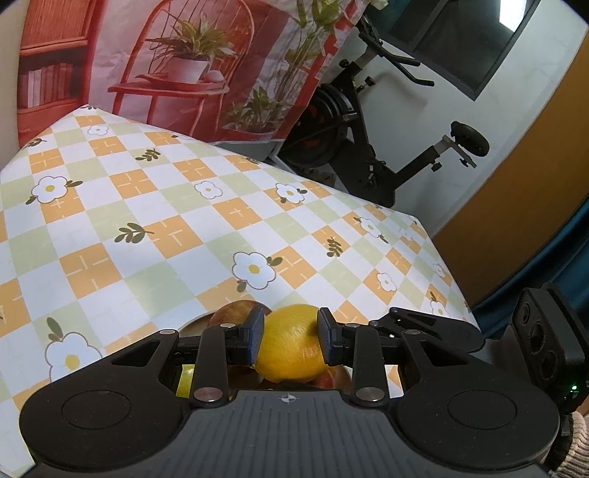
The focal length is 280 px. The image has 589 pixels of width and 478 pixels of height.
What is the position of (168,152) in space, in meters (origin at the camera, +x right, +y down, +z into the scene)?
(-0.201, -0.161, 0.411)

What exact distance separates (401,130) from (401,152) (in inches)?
4.93

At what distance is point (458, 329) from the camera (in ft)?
0.607

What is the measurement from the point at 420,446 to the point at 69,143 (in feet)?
1.673

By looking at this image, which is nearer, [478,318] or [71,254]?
[71,254]

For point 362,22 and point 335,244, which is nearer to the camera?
point 335,244

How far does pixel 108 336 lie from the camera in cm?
19.8

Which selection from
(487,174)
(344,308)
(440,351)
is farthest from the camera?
(487,174)

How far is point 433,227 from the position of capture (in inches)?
55.94

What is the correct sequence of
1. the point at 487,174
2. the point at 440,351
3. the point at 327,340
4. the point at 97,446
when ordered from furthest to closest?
the point at 487,174 > the point at 327,340 > the point at 440,351 > the point at 97,446

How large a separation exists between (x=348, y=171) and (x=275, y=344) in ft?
4.372

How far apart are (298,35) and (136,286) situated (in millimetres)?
1077

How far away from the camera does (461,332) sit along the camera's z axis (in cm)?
18.2

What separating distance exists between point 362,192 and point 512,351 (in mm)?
1280

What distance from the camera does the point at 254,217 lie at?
1.303ft

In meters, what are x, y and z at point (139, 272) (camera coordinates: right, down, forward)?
(-0.154, 0.024, 0.256)

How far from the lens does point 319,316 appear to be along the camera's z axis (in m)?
0.149

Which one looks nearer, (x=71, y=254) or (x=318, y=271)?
(x=71, y=254)

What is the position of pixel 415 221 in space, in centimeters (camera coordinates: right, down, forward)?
(34.3, -7.3, 69.4)

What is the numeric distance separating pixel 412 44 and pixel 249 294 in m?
1.736

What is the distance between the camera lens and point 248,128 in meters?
1.118

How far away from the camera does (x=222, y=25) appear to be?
61.9 cm

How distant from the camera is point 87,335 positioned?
18.6cm
